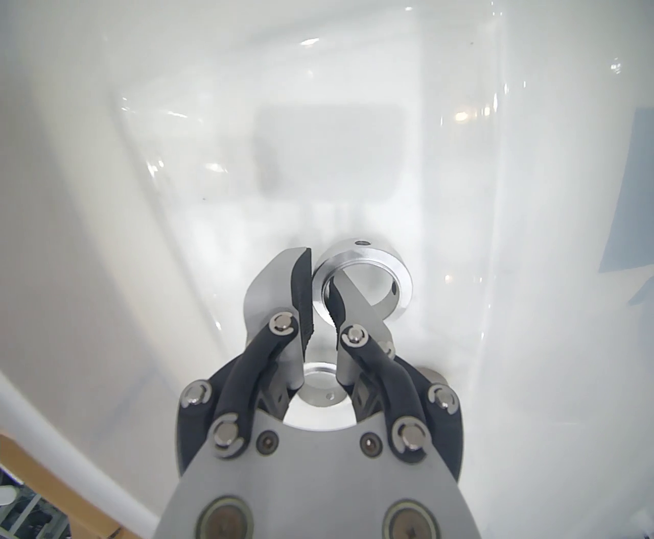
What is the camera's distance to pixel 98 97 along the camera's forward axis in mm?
109

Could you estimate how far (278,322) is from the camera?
0.286ft

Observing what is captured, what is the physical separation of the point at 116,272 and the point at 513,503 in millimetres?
474

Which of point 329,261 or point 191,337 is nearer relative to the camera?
point 329,261

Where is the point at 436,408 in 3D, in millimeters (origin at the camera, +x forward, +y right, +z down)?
(70, 34, 40)

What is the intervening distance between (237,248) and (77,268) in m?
0.097

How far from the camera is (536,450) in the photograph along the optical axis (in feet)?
0.689

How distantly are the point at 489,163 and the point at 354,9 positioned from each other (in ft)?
0.284

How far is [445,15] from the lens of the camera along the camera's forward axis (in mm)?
87

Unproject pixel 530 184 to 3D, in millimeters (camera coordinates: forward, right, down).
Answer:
(112, 102, -43)

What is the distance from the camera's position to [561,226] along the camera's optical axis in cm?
11.9

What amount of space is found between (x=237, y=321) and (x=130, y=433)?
0.106 metres

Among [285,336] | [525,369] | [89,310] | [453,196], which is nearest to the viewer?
[285,336]

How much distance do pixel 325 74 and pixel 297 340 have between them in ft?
0.358

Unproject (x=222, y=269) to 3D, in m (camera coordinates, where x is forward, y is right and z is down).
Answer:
(0.146, -0.058, -0.002)

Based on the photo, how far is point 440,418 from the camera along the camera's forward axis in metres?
0.068

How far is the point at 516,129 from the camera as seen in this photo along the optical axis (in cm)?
10.3

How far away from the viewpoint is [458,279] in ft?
0.450

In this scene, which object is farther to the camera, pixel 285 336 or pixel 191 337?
pixel 191 337

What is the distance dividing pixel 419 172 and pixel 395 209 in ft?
0.066

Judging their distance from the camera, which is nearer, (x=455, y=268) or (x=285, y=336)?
(x=285, y=336)

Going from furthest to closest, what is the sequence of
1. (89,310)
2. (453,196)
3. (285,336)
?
(89,310), (453,196), (285,336)

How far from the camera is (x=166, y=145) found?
11.7cm
